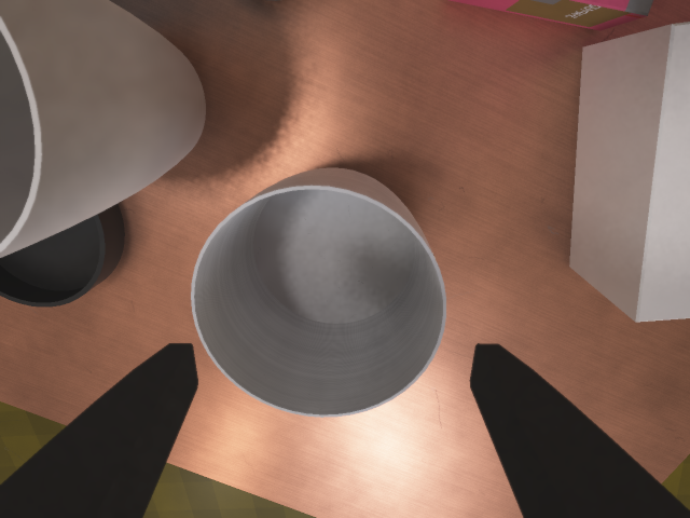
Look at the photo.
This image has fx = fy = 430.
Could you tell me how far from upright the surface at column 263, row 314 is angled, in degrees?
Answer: 5°
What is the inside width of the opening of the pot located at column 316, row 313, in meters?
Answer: 0.105 m
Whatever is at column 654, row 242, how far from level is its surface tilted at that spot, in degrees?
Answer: 0°
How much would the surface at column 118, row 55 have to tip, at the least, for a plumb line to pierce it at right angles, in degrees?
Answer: 88°
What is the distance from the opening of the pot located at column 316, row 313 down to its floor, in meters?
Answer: 0.079 m
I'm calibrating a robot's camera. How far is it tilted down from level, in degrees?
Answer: 70°
